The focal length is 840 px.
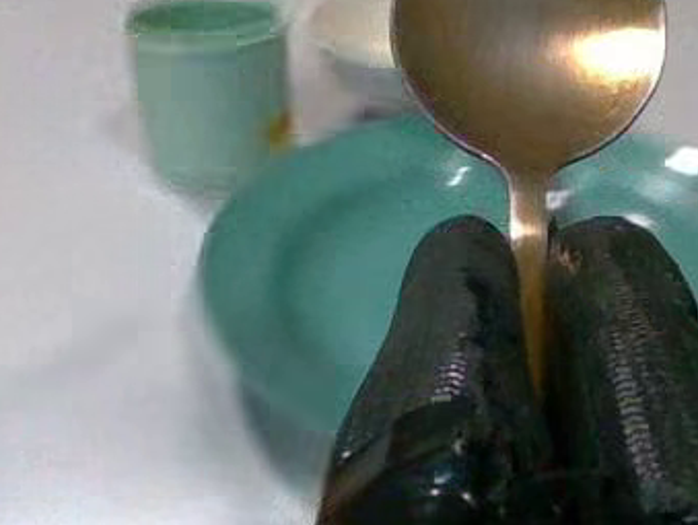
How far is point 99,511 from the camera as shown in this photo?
0.26 metres

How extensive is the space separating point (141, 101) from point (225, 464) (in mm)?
199

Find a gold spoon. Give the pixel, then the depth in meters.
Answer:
(530, 25), 0.118 meters

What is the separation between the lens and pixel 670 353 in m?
0.07

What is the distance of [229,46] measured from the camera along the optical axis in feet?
1.23

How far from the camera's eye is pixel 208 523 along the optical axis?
0.26 metres

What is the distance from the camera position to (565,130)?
0.12m

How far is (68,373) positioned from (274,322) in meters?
0.07

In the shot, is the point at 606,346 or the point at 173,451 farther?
the point at 173,451

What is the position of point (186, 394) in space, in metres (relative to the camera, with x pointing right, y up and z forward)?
(-0.055, -0.045, 0.301)

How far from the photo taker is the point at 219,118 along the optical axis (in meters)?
0.39

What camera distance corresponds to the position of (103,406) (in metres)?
0.30

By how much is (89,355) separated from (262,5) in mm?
199

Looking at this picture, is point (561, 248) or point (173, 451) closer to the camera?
point (561, 248)

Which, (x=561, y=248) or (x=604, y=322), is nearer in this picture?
(x=604, y=322)

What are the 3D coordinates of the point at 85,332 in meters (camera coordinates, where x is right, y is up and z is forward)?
(-0.097, -0.026, 0.332)

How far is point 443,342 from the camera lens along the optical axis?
0.07m

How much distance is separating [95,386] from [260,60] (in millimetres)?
162
